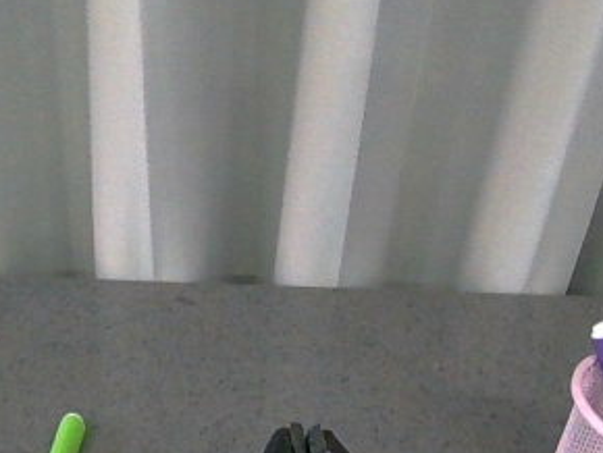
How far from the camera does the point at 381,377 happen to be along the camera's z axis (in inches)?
22.45

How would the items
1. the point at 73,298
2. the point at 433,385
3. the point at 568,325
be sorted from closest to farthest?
the point at 433,385
the point at 73,298
the point at 568,325

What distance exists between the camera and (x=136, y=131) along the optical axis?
57.8 cm

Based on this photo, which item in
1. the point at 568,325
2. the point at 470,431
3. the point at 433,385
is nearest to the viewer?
the point at 470,431

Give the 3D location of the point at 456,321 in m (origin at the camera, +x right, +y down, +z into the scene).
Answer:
(0.117, 0.073, 0.648)

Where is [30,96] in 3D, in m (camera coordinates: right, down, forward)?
(-0.202, -0.096, 0.606)

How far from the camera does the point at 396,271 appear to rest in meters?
0.713

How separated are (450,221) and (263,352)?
0.213 meters

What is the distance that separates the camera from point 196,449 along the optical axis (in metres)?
0.485

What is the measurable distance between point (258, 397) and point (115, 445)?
0.102 m

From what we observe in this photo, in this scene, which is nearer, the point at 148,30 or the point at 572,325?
the point at 148,30

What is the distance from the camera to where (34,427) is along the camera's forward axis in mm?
486

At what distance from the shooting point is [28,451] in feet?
1.531

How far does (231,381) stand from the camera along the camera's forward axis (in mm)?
549

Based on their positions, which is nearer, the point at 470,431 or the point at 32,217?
the point at 470,431

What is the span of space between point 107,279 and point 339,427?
23.6 cm

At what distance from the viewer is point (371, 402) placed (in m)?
0.545

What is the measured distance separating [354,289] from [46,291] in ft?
0.797

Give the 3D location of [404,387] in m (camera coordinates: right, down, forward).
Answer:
(0.068, 0.109, 0.564)

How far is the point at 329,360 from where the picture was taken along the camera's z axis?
0.581m

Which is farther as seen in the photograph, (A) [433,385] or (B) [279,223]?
(B) [279,223]

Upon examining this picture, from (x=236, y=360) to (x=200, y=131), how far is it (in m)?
0.167

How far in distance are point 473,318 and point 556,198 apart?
10.9 cm
